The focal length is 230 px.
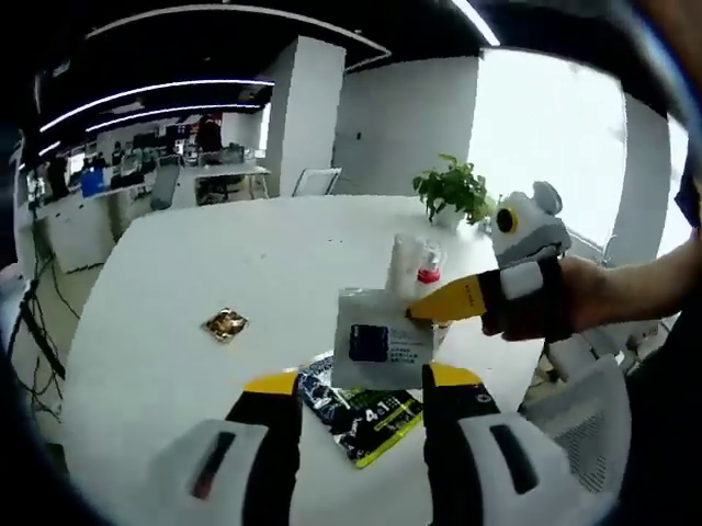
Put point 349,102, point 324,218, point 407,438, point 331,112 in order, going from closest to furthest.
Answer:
point 407,438
point 324,218
point 331,112
point 349,102

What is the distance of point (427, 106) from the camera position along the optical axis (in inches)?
91.60

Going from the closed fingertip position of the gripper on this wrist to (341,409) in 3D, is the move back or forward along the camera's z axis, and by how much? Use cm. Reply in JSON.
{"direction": "forward", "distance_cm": 10.9}

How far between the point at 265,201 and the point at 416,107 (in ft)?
8.301

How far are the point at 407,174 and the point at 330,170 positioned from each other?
1.752m

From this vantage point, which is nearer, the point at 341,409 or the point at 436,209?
the point at 341,409

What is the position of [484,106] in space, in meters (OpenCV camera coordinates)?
(1.429, -1.724, 1.844)

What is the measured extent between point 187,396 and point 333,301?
0.995 ft

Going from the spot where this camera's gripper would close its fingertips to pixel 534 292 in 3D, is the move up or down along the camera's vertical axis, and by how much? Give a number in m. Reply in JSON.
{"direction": "up", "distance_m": 0.029}

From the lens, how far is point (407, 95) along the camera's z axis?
8.076 feet

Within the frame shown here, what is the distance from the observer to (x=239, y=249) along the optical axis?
1.825 ft

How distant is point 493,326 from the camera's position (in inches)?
5.86

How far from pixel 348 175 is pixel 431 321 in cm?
369.2

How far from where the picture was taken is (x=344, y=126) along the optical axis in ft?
11.024

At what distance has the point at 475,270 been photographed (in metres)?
0.660

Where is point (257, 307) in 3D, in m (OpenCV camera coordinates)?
(-0.174, 0.080, 0.377)

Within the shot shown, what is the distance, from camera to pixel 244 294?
39.9 cm

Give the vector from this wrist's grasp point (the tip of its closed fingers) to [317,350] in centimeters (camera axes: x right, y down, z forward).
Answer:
(-5.3, 7.9, 19.4)

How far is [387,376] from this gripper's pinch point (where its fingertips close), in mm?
29

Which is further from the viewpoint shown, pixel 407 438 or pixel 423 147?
pixel 423 147

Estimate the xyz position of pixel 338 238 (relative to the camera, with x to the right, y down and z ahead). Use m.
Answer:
(-0.053, -0.073, 0.713)

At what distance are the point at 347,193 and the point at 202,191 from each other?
2311mm

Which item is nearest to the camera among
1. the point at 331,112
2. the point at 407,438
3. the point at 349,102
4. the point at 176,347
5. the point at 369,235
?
the point at 407,438

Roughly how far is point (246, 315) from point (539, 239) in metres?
0.415

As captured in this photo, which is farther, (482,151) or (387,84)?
(387,84)

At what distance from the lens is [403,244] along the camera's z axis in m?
0.247

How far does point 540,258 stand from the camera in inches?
5.37
